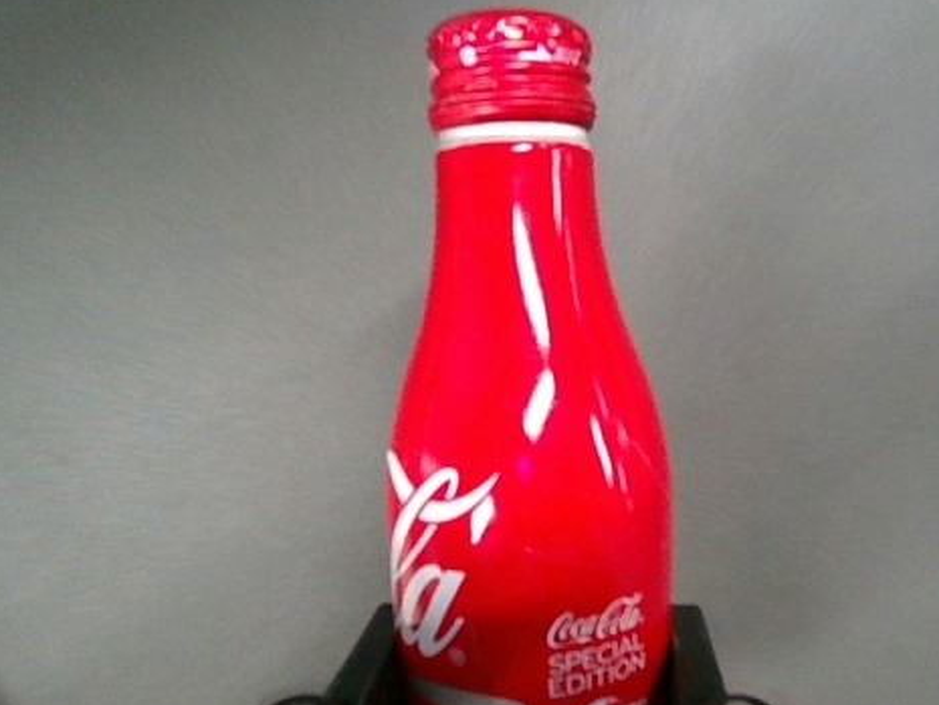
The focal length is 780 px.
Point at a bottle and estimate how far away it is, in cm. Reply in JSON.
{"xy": [532, 506], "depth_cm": 11.8}
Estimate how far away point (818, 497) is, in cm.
26.6
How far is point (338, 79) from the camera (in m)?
0.242
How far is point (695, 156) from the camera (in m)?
0.253
